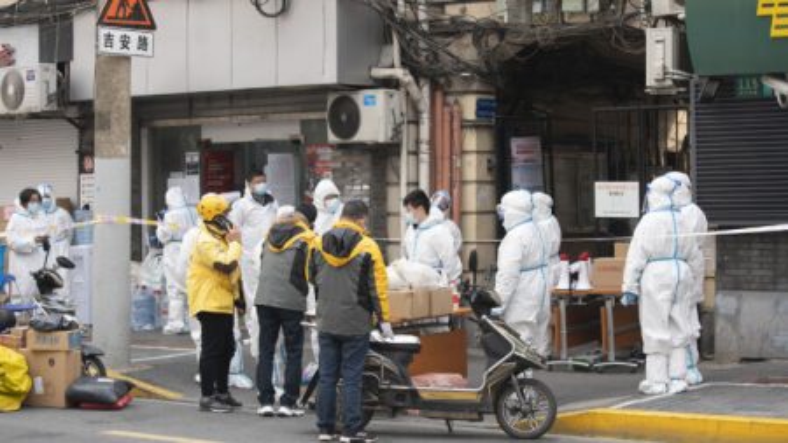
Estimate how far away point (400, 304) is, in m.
12.000
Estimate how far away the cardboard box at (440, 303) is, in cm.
1248.4
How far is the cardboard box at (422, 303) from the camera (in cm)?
1224.2
